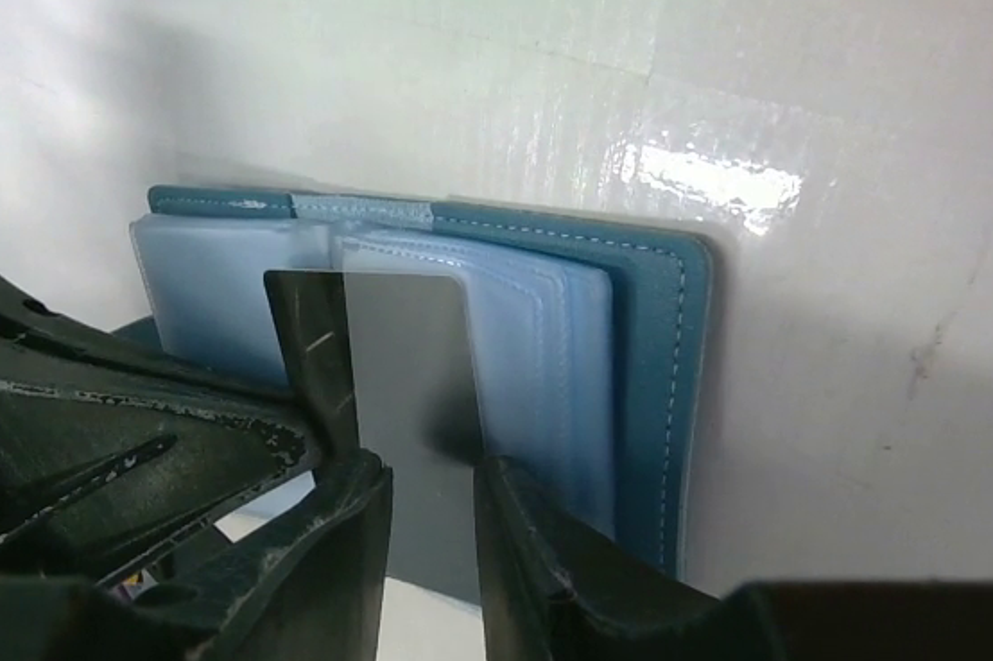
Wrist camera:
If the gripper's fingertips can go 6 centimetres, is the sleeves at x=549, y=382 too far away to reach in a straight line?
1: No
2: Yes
1
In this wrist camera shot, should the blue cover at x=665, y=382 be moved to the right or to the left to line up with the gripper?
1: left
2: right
1
